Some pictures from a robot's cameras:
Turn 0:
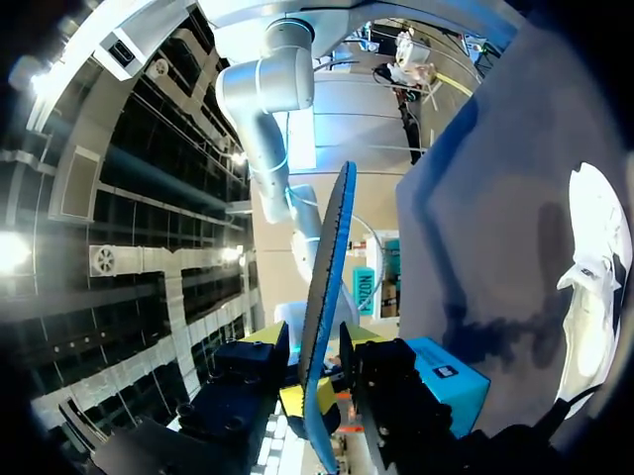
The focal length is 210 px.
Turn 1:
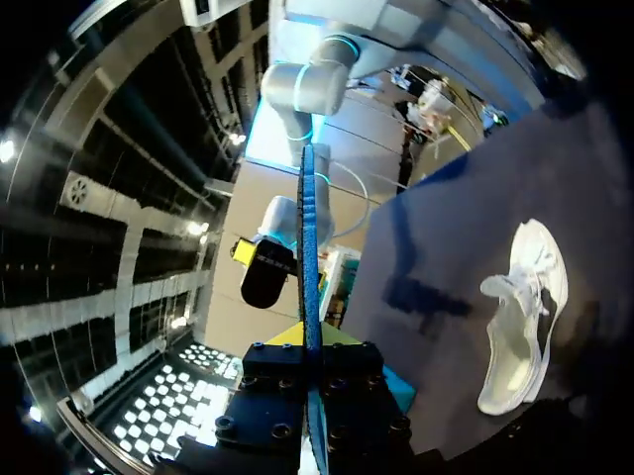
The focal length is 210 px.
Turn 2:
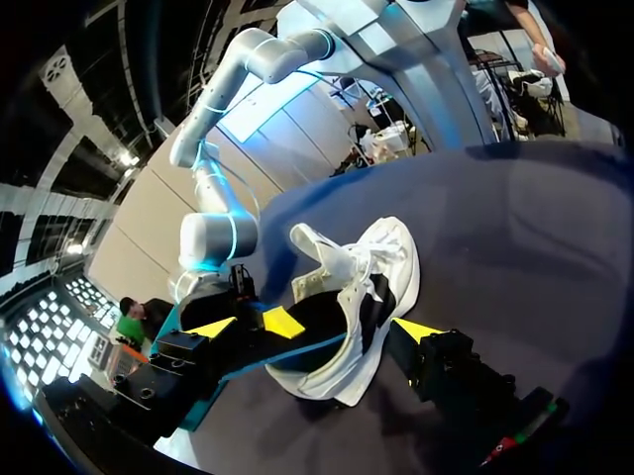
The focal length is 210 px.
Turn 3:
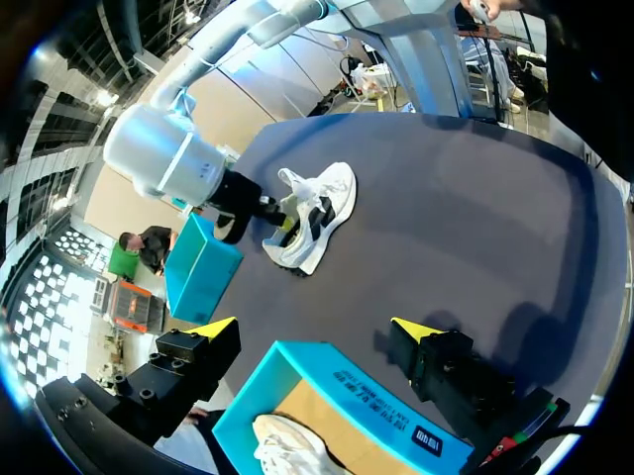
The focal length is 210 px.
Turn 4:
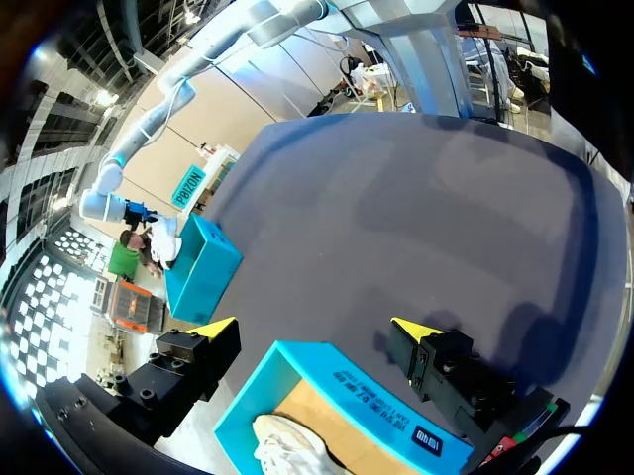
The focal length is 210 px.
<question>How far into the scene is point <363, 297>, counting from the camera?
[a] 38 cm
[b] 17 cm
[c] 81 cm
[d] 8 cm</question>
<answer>a</answer>
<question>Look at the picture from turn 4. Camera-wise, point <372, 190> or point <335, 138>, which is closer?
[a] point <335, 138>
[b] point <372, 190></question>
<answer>b</answer>
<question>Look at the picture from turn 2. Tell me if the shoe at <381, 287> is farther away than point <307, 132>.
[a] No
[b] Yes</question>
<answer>a</answer>
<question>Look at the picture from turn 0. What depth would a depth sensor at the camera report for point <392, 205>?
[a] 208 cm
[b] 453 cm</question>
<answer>a</answer>
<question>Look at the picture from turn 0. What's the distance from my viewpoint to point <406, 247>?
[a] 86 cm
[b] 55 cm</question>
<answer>a</answer>
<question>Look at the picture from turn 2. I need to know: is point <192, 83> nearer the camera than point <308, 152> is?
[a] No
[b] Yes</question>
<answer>a</answer>
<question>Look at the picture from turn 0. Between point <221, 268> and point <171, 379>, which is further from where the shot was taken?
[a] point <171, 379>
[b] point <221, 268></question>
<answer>b</answer>
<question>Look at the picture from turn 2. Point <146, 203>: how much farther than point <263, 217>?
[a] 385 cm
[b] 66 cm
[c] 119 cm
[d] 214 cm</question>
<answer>b</answer>
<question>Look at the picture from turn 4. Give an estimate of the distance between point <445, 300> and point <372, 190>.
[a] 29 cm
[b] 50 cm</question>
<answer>a</answer>
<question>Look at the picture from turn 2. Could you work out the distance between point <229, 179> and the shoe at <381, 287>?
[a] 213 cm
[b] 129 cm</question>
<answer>a</answer>
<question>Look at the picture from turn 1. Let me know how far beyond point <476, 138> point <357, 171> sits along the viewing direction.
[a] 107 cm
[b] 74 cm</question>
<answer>a</answer>
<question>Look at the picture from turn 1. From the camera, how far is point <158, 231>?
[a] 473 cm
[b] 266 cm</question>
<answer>a</answer>
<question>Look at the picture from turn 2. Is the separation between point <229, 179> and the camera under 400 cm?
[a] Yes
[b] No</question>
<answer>a</answer>
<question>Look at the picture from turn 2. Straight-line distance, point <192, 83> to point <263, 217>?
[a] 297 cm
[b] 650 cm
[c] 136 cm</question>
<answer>b</answer>
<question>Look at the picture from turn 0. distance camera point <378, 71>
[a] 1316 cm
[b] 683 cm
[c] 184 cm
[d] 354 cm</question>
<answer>c</answer>
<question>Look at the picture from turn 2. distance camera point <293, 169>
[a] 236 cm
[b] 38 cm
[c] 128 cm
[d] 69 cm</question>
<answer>a</answer>
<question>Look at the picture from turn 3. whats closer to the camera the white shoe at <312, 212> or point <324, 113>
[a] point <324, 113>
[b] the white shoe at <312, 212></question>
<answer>b</answer>
